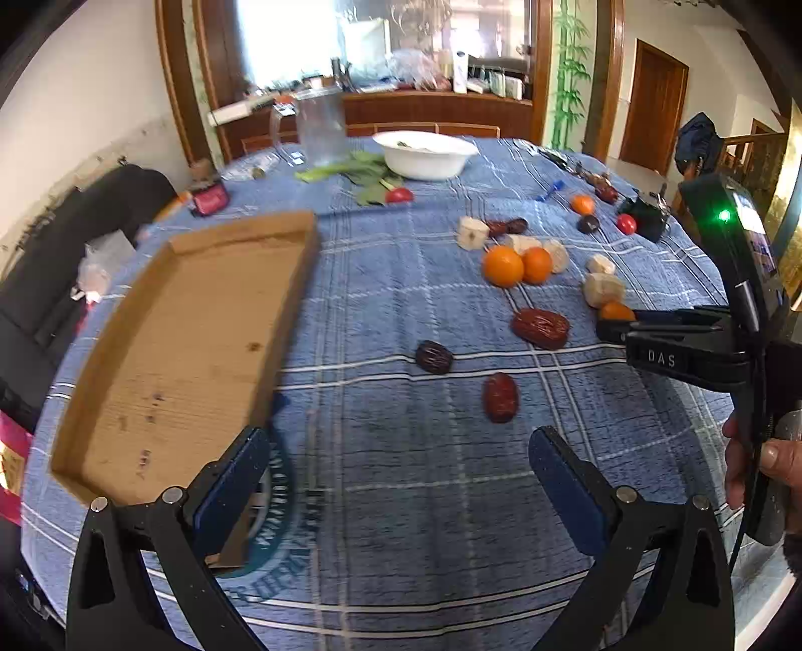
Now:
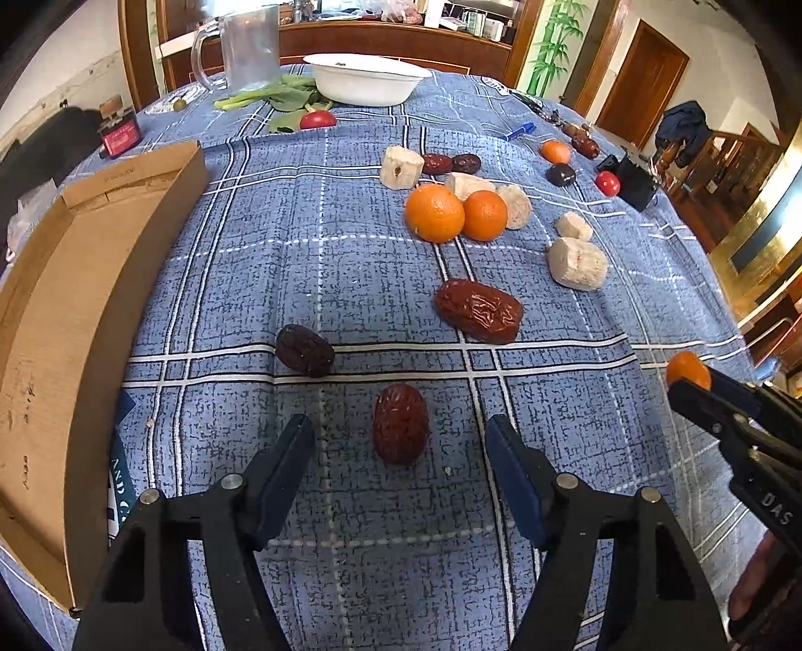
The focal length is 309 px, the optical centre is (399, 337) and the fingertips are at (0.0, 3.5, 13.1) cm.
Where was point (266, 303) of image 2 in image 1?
[398, 329]
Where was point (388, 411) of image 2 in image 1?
[495, 388]
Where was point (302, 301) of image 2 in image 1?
[423, 328]
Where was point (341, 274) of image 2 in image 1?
[446, 311]
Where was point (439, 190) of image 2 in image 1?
[505, 251]
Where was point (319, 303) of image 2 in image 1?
[435, 330]
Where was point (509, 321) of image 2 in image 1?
[562, 330]
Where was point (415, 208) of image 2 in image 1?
[489, 265]
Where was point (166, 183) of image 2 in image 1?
[282, 241]
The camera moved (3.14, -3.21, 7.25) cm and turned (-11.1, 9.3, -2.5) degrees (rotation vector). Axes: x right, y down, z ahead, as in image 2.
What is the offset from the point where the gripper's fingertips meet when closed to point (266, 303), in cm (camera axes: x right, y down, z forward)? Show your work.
In image 1: (398, 329)
Lens distortion: too large to triangulate
Depth by eye ≈ 14.7 cm
Right of the camera ≈ -6.8 cm
Down from the camera ≈ -1.7 cm
Offset = (right, down, depth) - fingertips = (-6.8, -1.7, 14.7) - (0.0, 3.5, 13.1) = (-6.8, -5.2, 1.6) cm
Would closing now pinch that exact spot? no
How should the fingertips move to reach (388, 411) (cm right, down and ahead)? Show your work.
In image 1: (495, 388)
Lens distortion: small
Corrected for the turn = (495, 388) rotated by (11.1, -9.3, 2.5) degrees = (440, 330)
Shift in y = 330 - 411 = -81 px
Pixels from centre = 330 - 337 = -7 px
Depth = (focal length × move down - pixels from centre × move ahead) / shift = (309 × (-3.21) - (-7) × 7.25) / (-81) = (-991.89 - (-50.75)) / (-81) = -941.14 / (-81) = 11.6 cm
Right of the camera = (x - centre x) × depth / focal length = (388 - 399) × 11.6 / 309 = -0.4 cm
Down from the camera = (y - centre y) × depth / focal length = (411 - 337) × 11.6 / 309 = 2.8 cm
Offset = (right, down, depth) - fingertips = (-0.4, 2.8, 11.6) - (0.0, 3.5, 13.1) = (-0.4, -0.7, -1.5) cm
Would closing now pinch that exact spot? yes
